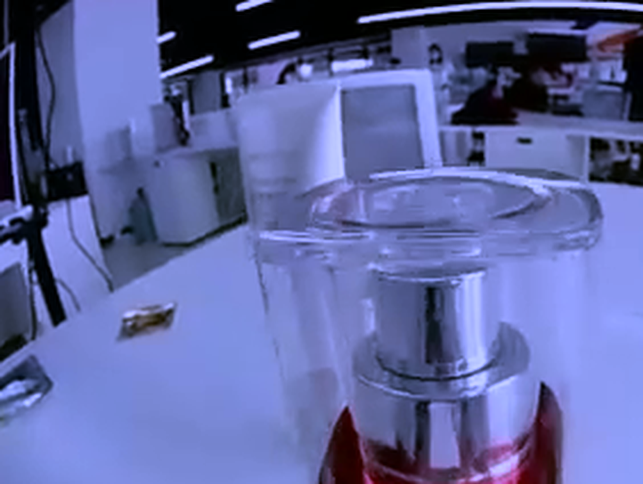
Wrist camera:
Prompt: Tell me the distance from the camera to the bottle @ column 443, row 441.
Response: 0.06 m, roughly.

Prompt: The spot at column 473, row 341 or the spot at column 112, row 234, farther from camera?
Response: The spot at column 112, row 234 is deeper.

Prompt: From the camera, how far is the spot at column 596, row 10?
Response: 4.13 m from the camera.

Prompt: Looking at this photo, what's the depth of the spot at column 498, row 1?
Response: It's about 4.54 m away.

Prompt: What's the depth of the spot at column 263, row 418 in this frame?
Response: Roughly 0.29 m from the viewpoint.

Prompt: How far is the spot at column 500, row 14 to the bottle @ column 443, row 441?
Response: Close to 5.51 m.

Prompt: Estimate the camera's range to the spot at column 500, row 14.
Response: Close to 4.61 m.

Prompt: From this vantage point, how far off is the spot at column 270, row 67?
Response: I'd say 5.40 m.

